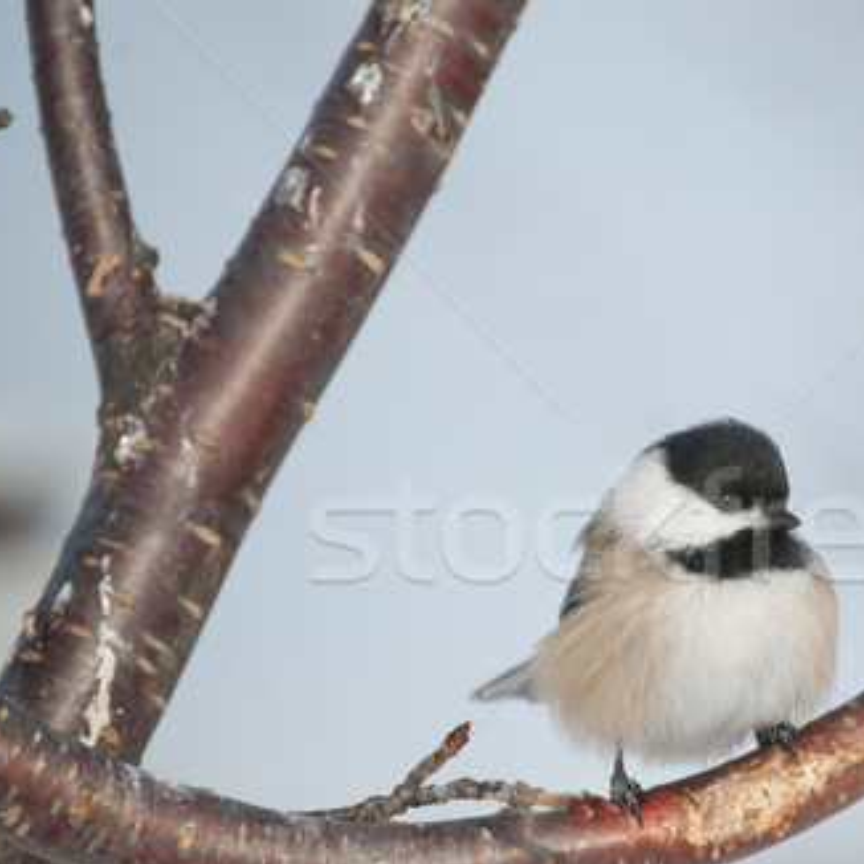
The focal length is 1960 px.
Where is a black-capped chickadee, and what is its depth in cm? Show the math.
Position in the image: (690, 610)
Edges: (610, 796), (764, 435)
Span in pixels = √((764 - 610)² + (796 - 435)²) = 392 px
Real span ≈ 8.3 cm
Depth = focal length · real span / span in pixels = 1960 · 8.3 / 392 = 41.5 cm
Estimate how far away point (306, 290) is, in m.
0.316
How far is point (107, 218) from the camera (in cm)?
32.3
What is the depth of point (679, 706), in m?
0.410
